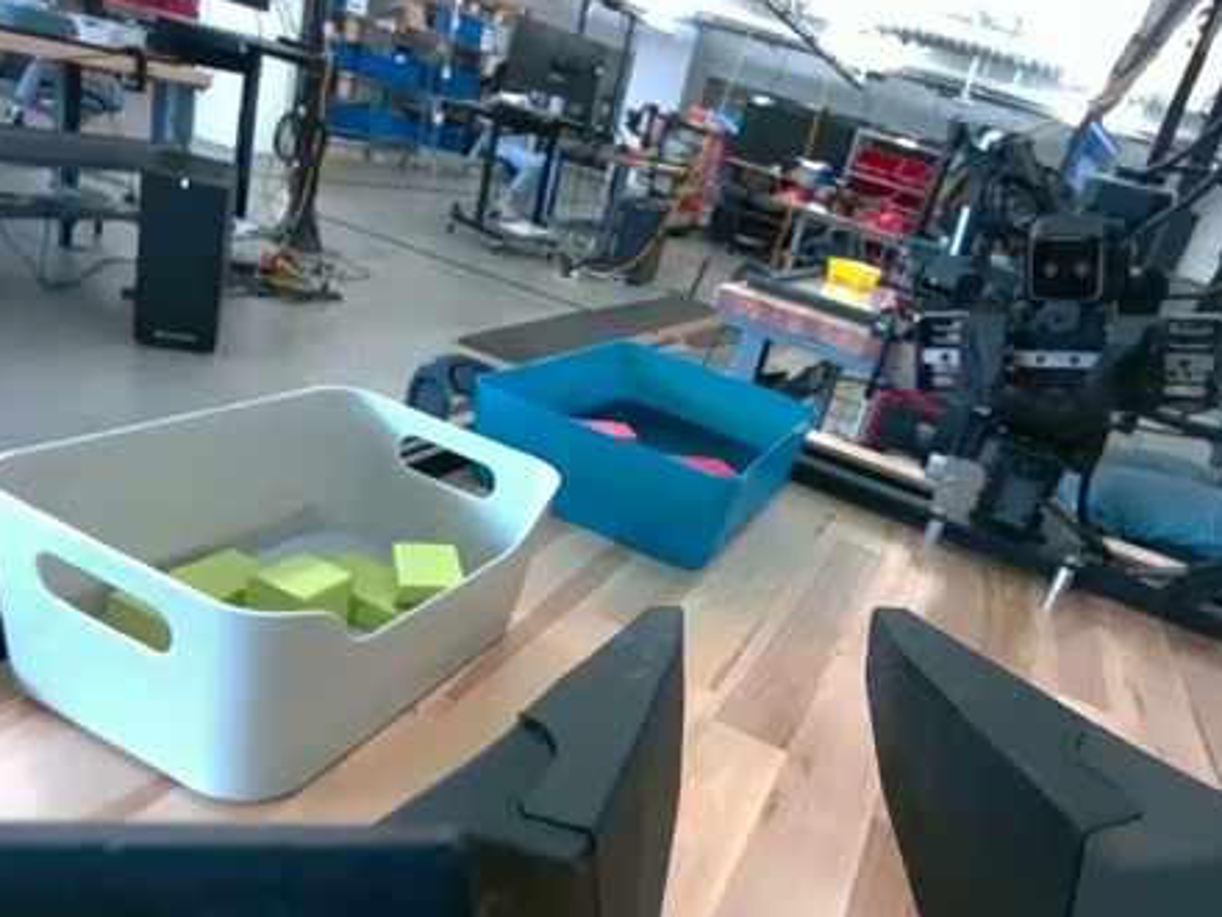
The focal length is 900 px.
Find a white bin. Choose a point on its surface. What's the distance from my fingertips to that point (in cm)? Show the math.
Where the fingertips would meet: pixel (792, 655), depth ≈ 11.0 cm
White bin: pixel (268, 476), depth ≈ 42.8 cm
Forward = object depth - fingertip depth = 42.8 - 11.0 = 31.8 cm
Right of the fingertips ≈ -22.1 cm
Down from the fingertips ≈ -2.9 cm
Total distance = √(forward² + right² + down²) = √(31.8² + (-22.1)² + (-2.9)²) = 38.8 cm
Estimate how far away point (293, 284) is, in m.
4.111
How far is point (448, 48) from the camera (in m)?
4.750
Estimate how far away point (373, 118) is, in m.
5.050
